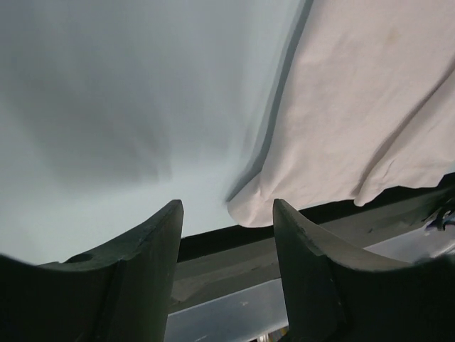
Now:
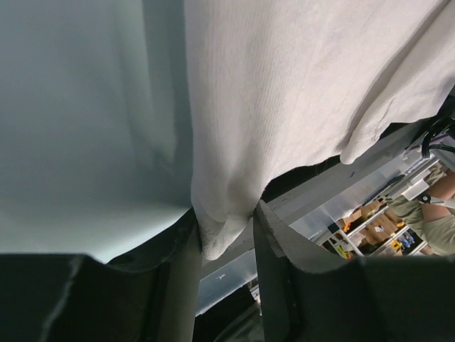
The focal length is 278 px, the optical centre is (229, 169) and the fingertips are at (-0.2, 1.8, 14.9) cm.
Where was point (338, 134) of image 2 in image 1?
[352, 181]
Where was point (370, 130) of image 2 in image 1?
[375, 183]
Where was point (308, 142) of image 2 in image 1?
[331, 183]
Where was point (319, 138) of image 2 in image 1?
[339, 181]
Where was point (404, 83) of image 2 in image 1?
[399, 151]
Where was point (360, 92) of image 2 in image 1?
[367, 155]
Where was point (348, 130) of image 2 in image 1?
[360, 181]
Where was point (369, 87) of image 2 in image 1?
[373, 153]
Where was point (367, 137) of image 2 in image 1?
[373, 188]
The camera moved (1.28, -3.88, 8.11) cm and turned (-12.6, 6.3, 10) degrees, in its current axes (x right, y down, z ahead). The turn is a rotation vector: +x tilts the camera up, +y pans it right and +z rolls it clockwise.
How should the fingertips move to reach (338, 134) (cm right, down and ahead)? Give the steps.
In image 1: (352, 181)
Lens distortion: small
Corrected for the turn = (352, 181) rotated by (12.6, -6.3, -10) degrees = (314, 102)
Disparity in y = 102 - 134 = -32 px
Pixels from centre = 102 - 169 = -67 px
Depth = (focal length * move down - pixels from centre * move ahead) / disparity = (278 * (-3.88) - (-67) * 8.11) / (-32) = (-1078.64 - (-543.37)) / (-32) = -535.27 / (-32) = 16.7 cm
Right of the camera = (x - centre x) * depth / focal length = (338 - 229) * 16.7 / 278 = 6.5 cm
Down from the camera = (y - centre y) * depth / focal length = (134 - 169) * 16.7 / 278 = -2.1 cm
Offset = (right, down, depth) - fingertips = (6.5, -2.1, 16.7) - (-0.2, 1.8, 14.9) = (6.7, -3.9, 1.8) cm
Would closing now pinch that exact spot? no
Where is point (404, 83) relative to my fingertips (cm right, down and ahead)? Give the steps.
In image 1: (399, 151)
Lens distortion: small
Corrected for the turn = (399, 151) rotated by (12.6, -6.3, -10) degrees = (356, 64)
Disparity in x = 356 - 404 = -48 px
Pixels from centre = 356 - 229 = 127 px
Depth = (focal length * move right - pixels from centre * move ahead) / disparity = (278 * 1.28 - 127 * 8.11) / (-48) = (355.84 - 1029.97) / (-48) = -674.13 / (-48) = 14.0 cm
Right of the camera ≈ 9.0 cm
Down from the camera ≈ -4.4 cm
Offset = (right, down, depth) - fingertips = (9.0, -4.4, 14.0) - (-0.2, 1.8, 14.9) = (9.2, -6.2, -0.9) cm
Would closing now pinch that exact spot? no
